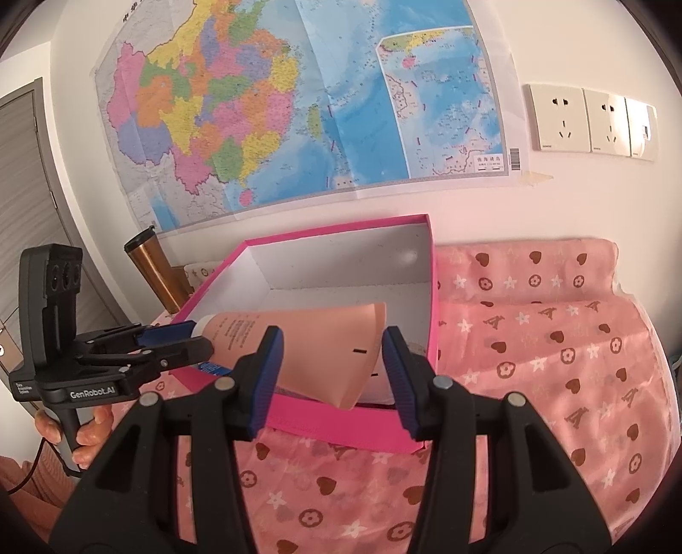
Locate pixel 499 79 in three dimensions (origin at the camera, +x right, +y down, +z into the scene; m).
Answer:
(0.195, -0.217, 0.195)

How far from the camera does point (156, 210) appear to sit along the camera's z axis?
22.44 inches

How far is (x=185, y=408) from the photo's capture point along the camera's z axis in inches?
2.60

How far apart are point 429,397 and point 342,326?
0.07 metres

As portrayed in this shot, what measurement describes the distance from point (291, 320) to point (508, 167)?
305 mm

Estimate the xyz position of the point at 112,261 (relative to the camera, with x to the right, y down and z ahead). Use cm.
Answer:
(-111.5, -3.2, 99.6)

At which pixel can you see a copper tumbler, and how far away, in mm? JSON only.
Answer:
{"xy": [158, 272], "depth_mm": 485}

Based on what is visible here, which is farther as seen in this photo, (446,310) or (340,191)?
(340,191)

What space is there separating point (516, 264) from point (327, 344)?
0.973 ft

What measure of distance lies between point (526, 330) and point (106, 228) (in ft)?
4.52

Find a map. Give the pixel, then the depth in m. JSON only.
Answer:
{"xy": [299, 106], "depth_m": 0.308}

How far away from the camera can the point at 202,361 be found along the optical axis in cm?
16.2

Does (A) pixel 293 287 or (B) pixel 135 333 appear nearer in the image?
(B) pixel 135 333

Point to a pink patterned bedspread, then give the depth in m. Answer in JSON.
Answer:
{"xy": [533, 362], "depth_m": 0.196}

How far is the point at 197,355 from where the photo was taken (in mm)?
160

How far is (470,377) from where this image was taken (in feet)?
0.72

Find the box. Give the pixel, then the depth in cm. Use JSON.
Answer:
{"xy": [350, 435], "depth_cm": 17.8}

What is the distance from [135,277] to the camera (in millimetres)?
947

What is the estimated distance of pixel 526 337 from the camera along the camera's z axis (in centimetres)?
23.1

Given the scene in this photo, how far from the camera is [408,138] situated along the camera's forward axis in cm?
28.5

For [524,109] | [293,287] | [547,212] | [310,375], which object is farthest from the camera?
[293,287]
